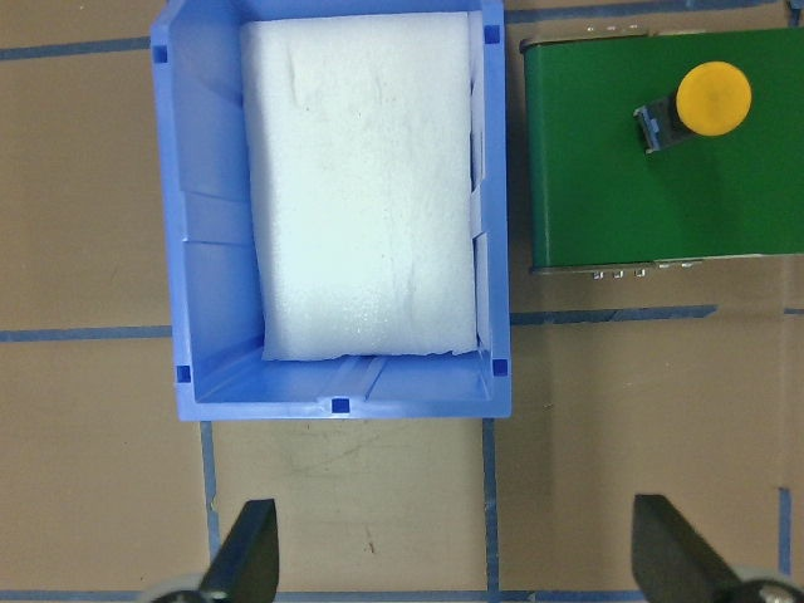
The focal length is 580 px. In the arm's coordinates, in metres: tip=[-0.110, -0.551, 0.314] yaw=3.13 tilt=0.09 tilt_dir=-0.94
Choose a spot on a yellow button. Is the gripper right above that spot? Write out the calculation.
Yellow button: pixel (712, 97)
Going straight down, the gripper lands at: (446, 376)
Offset right in the picture ≈ 0.143 m
Offset up in the picture ≈ 0.159 m
Picture right, in the arm's axes = (cos(yaw), sin(yaw)) = (cos(3.13), sin(3.13)) = (-1.000, 0.012)
Picture up, in the arm's axes = (-sin(yaw), cos(yaw)) = (-0.012, -1.000)
Move = offset right × picture right + offset up × picture up = 0.143 × (-1.000, 0.012) + 0.159 × (-0.012, -1.000) = (-0.145, -0.157) m
New position = tip + move = (-0.110, -0.551) + (-0.145, -0.157) = (-0.255, -0.708) m
Length of the move = √((-0.145)² + (-0.157)²) = 0.214 m
Lined up (within 0.02 m)? 0.214 ≥ 0.02, so no
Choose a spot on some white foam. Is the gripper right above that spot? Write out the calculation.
White foam: pixel (358, 119)
Going straight down, the gripper lands at: (446, 376)
Offset right in the picture ≈ -0.062 m
Offset up in the picture ≈ 0.185 m
Picture right, in the arm's axes = (cos(yaw), sin(yaw)) = (cos(3.13), sin(3.13)) = (-1.000, 0.012)
Picture up, in the arm's axes = (-sin(yaw), cos(yaw)) = (-0.012, -1.000)
Move = offset right × picture right + offset up × picture up = -0.062 × (-1.000, 0.012) + 0.185 × (-0.012, -1.000) = (0.060, -0.186) m
New position = tip + move = (-0.110, -0.551) + (0.060, -0.186) = (-0.050, -0.737) m
Length of the move = √(0.060² + (-0.186)²) = 0.195 m
Lined up (within 0.02 m)? 0.195 ≥ 0.02, so no
